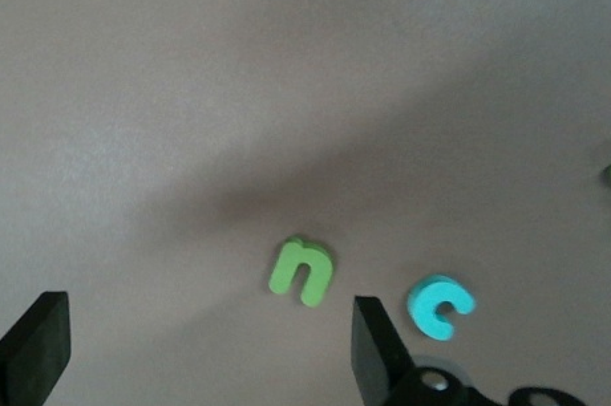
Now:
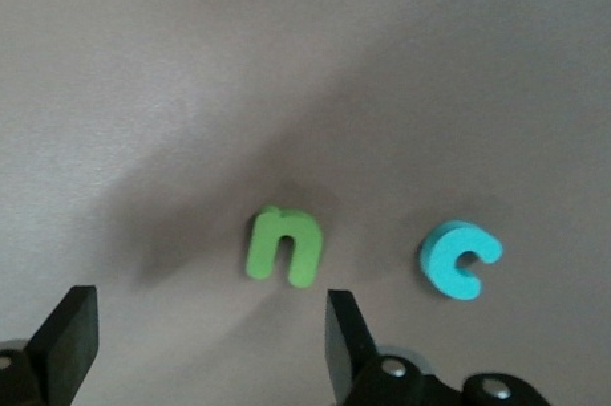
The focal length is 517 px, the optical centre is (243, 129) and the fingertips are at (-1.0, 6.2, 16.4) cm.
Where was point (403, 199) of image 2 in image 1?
[401, 250]
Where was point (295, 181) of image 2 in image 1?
[318, 220]
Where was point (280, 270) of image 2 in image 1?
[295, 289]
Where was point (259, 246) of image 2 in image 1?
[282, 267]
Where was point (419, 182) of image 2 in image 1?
[417, 239]
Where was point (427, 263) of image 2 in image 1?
[412, 305]
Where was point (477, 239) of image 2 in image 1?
[456, 293]
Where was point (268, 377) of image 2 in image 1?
[269, 375]
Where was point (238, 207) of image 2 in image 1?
[269, 233]
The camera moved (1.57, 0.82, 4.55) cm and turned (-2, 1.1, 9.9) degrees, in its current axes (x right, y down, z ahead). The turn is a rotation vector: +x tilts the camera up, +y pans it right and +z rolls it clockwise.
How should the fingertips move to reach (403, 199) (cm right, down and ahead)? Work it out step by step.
Same point in image 1: (401, 250)
Lens distortion: small
With the camera's turn undone = (401, 250) rotated by (2, -1.1, -9.9) degrees = (406, 203)
Shift in y = 203 - 199 = 4 px, too small to triangulate
Estimated depth ≈ 17.7 cm
Right of the camera = (x - centre x) * depth / focal length = (403 - 243) * 17.7 / 517 = 5.5 cm
Down from the camera = (y - centre y) * depth / focal length = (199 - 129) * 17.7 / 517 = 2.4 cm
Offset = (right, down, depth) - fingertips = (5.5, 2.4, 17.7) - (-1.0, 6.2, 16.4) = (6.5, -3.8, 1.3) cm
Between the fingers? no
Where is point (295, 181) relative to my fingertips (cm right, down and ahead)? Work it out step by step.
Same point in image 1: (318, 220)
Lens distortion: small
With the camera's turn undone = (318, 220) rotated by (2, -1.1, -9.9) degrees = (320, 188)
Shift in x = 320 - 295 = 25 px
Pixels from centre = 320 - 243 = 77 px
Depth = (focal length * move right - pixels from centre * move ahead) / shift = (517 * 1.57 - 77 * 4.55) / 25 = (811.69 - 350.35) / 25 = 461.34 / 25 = 18.5 cm
Right of the camera = (x - centre x) * depth / focal length = (295 - 243) * 18.5 / 517 = 1.9 cm
Down from the camera = (y - centre y) * depth / focal length = (181 - 129) * 18.5 / 517 = 1.9 cm
Offset = (right, down, depth) - fingertips = (1.9, 1.9, 18.5) - (-1.0, 6.2, 16.4) = (2.9, -4.3, 2.1) cm
Between the fingers? no
